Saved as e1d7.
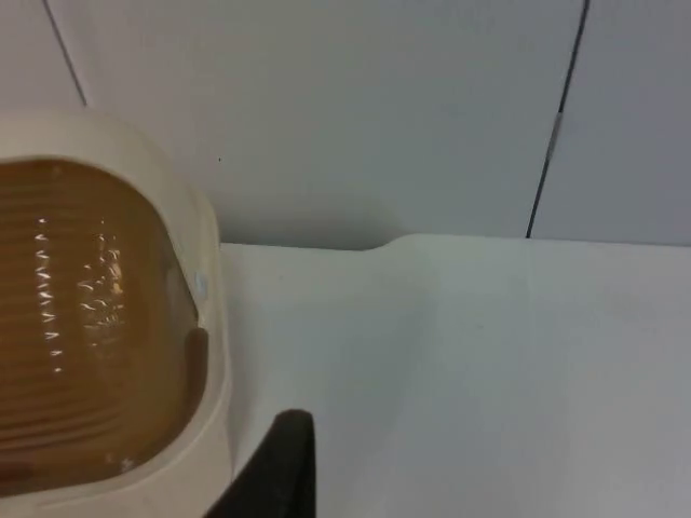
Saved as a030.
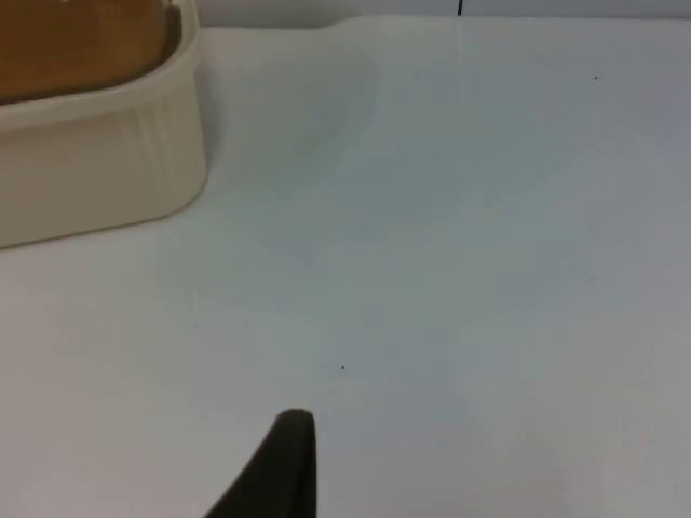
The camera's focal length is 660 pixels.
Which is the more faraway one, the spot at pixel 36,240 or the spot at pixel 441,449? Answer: spot at pixel 36,240
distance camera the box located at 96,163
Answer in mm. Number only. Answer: 461
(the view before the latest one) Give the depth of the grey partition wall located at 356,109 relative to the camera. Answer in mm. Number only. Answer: 543
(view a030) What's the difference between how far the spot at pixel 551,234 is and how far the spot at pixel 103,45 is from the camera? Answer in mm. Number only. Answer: 96
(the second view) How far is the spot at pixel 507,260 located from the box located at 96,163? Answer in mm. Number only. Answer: 305
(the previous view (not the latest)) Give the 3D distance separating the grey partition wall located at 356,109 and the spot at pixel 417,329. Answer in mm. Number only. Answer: 191
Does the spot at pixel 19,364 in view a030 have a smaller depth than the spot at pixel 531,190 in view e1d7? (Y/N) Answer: Y
